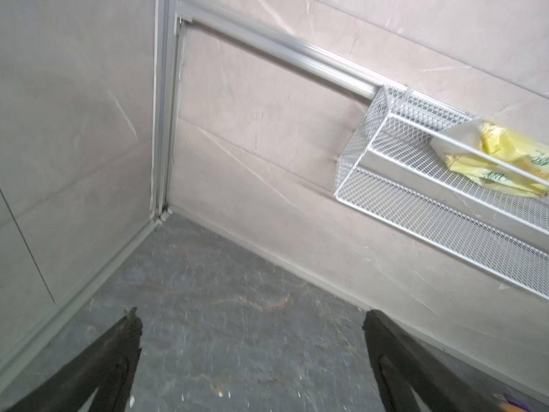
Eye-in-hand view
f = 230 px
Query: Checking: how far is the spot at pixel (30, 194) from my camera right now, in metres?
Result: 0.264 metres.
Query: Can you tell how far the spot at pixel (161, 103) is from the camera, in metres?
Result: 0.428 metres.
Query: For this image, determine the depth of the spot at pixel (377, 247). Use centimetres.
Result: 53.2 centimetres.
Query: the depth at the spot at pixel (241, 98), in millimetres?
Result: 418 millimetres.
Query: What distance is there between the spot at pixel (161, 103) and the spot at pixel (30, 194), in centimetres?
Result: 25.7 centimetres.
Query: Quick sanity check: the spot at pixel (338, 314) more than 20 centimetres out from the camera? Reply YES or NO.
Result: YES.
